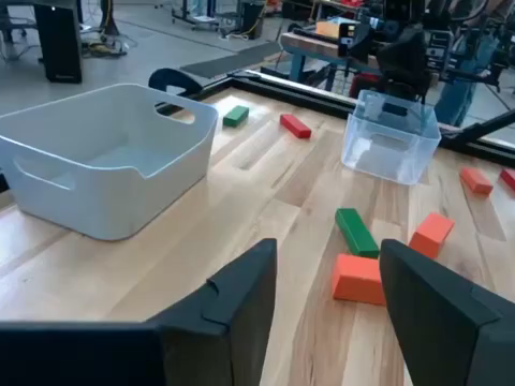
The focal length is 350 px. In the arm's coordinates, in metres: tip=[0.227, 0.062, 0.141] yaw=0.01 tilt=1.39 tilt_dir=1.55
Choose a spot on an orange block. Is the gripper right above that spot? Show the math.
Orange block: pixel (356, 278)
Spot straight below the gripper: below the picture
Gap right in the picture ≈ 0.060 m
Gap up in the picture ≈ 0.137 m
Picture right, in the arm's axes = (cos(yaw), sin(yaw)) = (cos(0.01), sin(0.01)) = (1.000, 0.010)
Picture up, in the arm's axes = (-sin(yaw), cos(yaw)) = (-0.010, 1.000)
Move = gap right × picture right + gap up × picture up = 0.060 × (1.000, 0.010) + 0.137 × (-0.010, 1.000) = (0.059, 0.138) m
Goal = tip + move = (0.227, 0.062) + (0.059, 0.138) = (0.286, 0.200) m
Distance to move = √(0.059² + 0.138²) = 0.150 m
Lined up (within 0.02 m)? 0.150 ≥ 0.02, so no
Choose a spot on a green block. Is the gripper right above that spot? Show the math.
Green block: pixel (361, 242)
Spot straight below the gripper: below the picture
Gap right in the picture ≈ 0.077 m
Gap up in the picture ≈ 0.204 m
Picture right, in the arm's axes = (cos(yaw), sin(yaw)) = (cos(0.01), sin(0.01)) = (1.000, 0.010)
Picture up, in the arm's axes = (-sin(yaw), cos(yaw)) = (-0.010, 1.000)
Move = gap right × picture right + gap up × picture up = 0.077 × (1.000, 0.010) + 0.204 × (-0.010, 1.000) = (0.075, 0.205) m
Goal = tip + move = (0.227, 0.062) + (0.075, 0.205) = (0.302, 0.267) m
Distance to move = √(0.075² + 0.205²) = 0.218 m
Lined up (within 0.02 m)? 0.218 ≥ 0.02, so no
